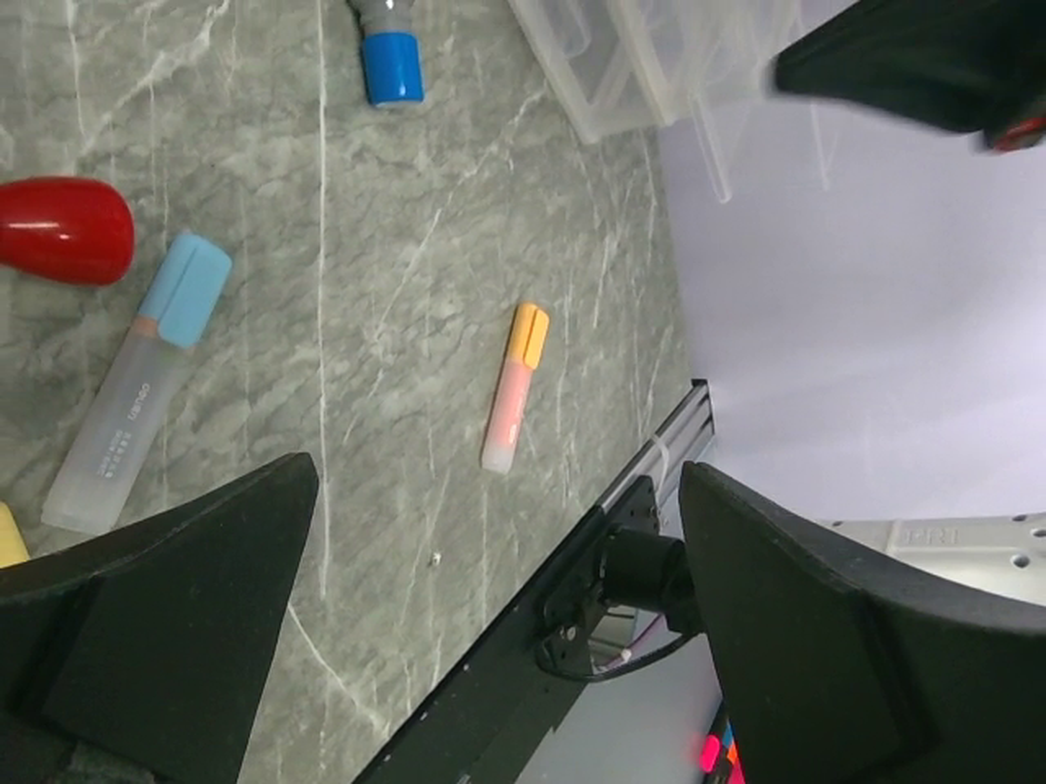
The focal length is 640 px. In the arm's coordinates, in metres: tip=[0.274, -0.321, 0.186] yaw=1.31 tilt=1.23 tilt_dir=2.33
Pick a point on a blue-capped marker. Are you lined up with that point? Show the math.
Blue-capped marker: at (95, 477)
Going straight down, the gripper lands at: (155, 449)
Offset right in the picture ≈ -0.021 m
Offset up in the picture ≈ -0.010 m
Picture right, in the arm's axes = (cos(yaw), sin(yaw)) = (cos(1.31), sin(1.31)) = (0.258, 0.966)
Picture up, in the arm's axes = (-sin(yaw), cos(yaw)) = (-0.966, 0.258)
Move = offset right * picture right + offset up * picture up = -0.021 * (0.258, 0.966) + (-0.010) * (-0.966, 0.258) = (0.004, -0.023) m
Target = tip + move = (0.274, -0.321) + (0.004, -0.023) = (0.278, -0.344) m
Distance to move = sqrt(0.004^2 + (-0.023)^2) = 0.023 m
Lined up (within 0.02 m)? 0.023 >= 0.02, so no
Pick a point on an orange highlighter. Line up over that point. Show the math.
Orange highlighter: at (531, 319)
Going straight down, the gripper lands at: (155, 449)
Offset right in the picture ≈ 0.240 m
Offset up in the picture ≈ 0.083 m
Picture right, in the arm's axes = (cos(yaw), sin(yaw)) = (cos(1.31), sin(1.31)) = (0.258, 0.966)
Picture up, in the arm's axes = (-sin(yaw), cos(yaw)) = (-0.966, 0.258)
Move = offset right * picture right + offset up * picture up = 0.240 * (0.258, 0.966) + 0.083 * (-0.966, 0.258) = (-0.018, 0.253) m
Target = tip + move = (0.274, -0.321) + (-0.018, 0.253) = (0.256, -0.068) m
Distance to move = sqrt((-0.018)^2 + 0.253^2) = 0.254 m
Already lined up (within 0.02 m)? 0.254 >= 0.02, so no
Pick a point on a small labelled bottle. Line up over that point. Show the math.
Small labelled bottle: at (389, 41)
Going straight down, the gripper lands at: (155, 449)
Offset right in the picture ≈ 0.092 m
Offset up in the picture ≈ 0.199 m
Picture right, in the arm's axes = (cos(yaw), sin(yaw)) = (cos(1.31), sin(1.31)) = (0.258, 0.966)
Picture up, in the arm's axes = (-sin(yaw), cos(yaw)) = (-0.966, 0.258)
Move = offset right * picture right + offset up * picture up = 0.092 * (0.258, 0.966) + 0.199 * (-0.966, 0.258) = (-0.168, 0.140) m
Target = tip + move = (0.274, -0.321) + (-0.168, 0.140) = (0.106, -0.181) m
Distance to move = sqrt((-0.168)^2 + 0.140^2) = 0.219 m
Already lined up (within 0.02 m)? 0.219 >= 0.02, so no
